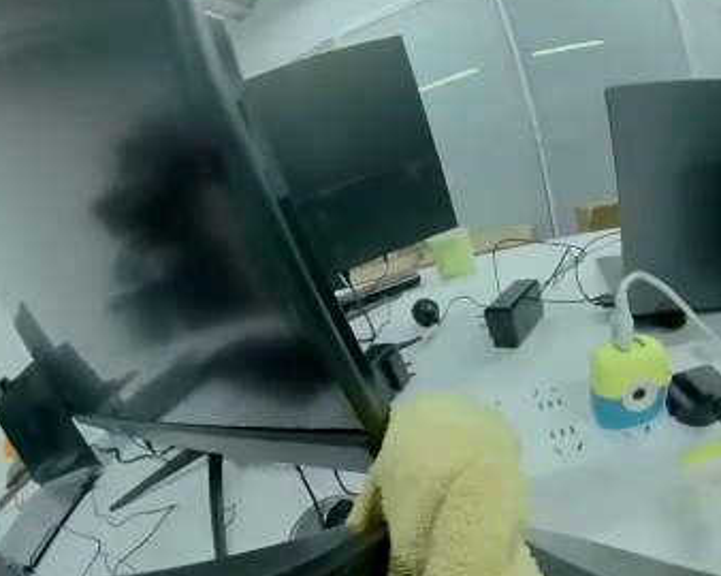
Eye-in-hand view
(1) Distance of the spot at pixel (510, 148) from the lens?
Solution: About 212 cm from the camera.
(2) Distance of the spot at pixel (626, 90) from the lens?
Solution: About 20 cm from the camera.
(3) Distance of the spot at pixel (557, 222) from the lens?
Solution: About 212 cm from the camera.
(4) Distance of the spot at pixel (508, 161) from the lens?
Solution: About 216 cm from the camera.
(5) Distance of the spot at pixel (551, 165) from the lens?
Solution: About 203 cm from the camera.
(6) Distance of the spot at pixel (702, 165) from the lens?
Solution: About 18 cm from the camera.
